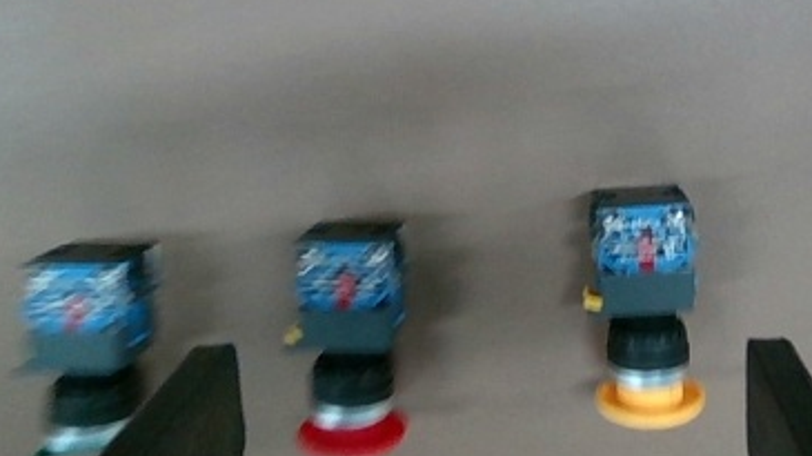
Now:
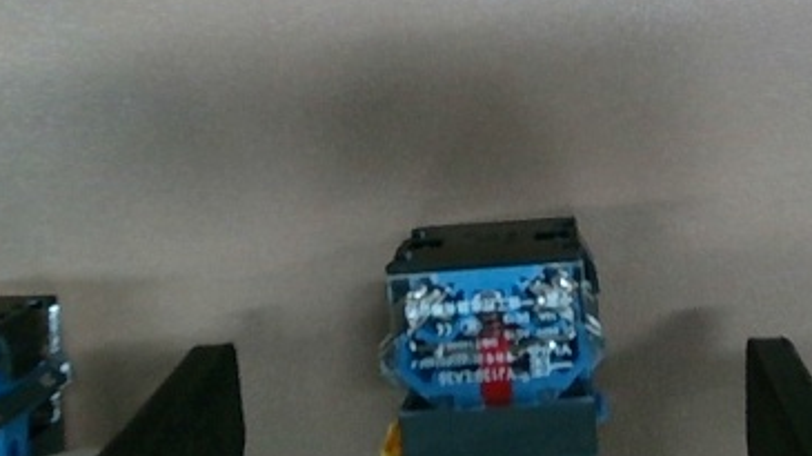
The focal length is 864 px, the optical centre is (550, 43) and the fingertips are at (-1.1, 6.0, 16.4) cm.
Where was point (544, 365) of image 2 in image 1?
[671, 254]
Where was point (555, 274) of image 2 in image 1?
[674, 211]
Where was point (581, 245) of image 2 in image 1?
[685, 196]
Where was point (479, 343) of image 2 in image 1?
[639, 243]
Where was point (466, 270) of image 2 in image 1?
[632, 207]
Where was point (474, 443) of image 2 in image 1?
[636, 291]
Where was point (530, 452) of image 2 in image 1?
[660, 295]
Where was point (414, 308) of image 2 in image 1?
[608, 226]
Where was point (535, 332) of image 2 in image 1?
[666, 238]
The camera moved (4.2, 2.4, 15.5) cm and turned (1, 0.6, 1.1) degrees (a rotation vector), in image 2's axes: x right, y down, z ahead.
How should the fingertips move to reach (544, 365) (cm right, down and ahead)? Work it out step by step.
In image 1: (671, 254)
Lens distortion: small
Corrected for the turn = (671, 254) rotated by (-1, -0.6, -1.1) degrees = (666, 267)
Parallax in x = 666 − 544 = 122 px
Pixels from centre = 666 − 550 = 116 px
Depth = (focal length × move right − pixels from centre × move ahead) / parallax = (864 × 4.2 − 116 × 15.5) / 122 = (3628.8 − 1798) / 122 = 1830.8 / 122 = 15.0 cm
Right of the camera = (x − centre x) × depth / focal length = (544 − 550) × 15.0 / 864 = -0.1 cm
Down from the camera = (y − centre y) × depth / focal length = (365 − 43) × 15.0 / 864 = 5.6 cm
From the fingertips = (right, down, depth) − fingertips = (-0.1, 5.6, 15.0) − (-1.1, 6.0, 16.4) = (1.0, -0.4, -1.4) cm
Between the fingers? yes
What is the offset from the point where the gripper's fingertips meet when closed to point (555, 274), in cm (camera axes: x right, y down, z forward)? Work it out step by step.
In image 1: (674, 211)
Lens distortion: small
Corrected for the turn = (674, 211) rotated by (-1, -0.6, -1.1) degrees = (669, 224)
Parallax in x = 669 − 555 = 114 px
Pixels from centre = 669 − 550 = 119 px
Depth = (focal length × move right − pixels from centre × move ahead) / parallax = (864 × 4.2 − 119 × 15.5) / 114 = (3628.8 − 1844.5) / 114 = 1784.3 / 114 = 15.7 cm
Right of the camera = (x − centre x) × depth / focal length = (555 − 550) × 15.7 / 864 = 0.1 cm
Down from the camera = (y − centre y) × depth / focal length = (274 − 43) × 15.7 / 864 = 4.2 cm
From the fingertips = (right, down, depth) − fingertips = (0.1, 4.2, 15.7) − (-1.1, 6.0, 16.4) = (1.2, -1.8, -0.7) cm
Between the fingers? no
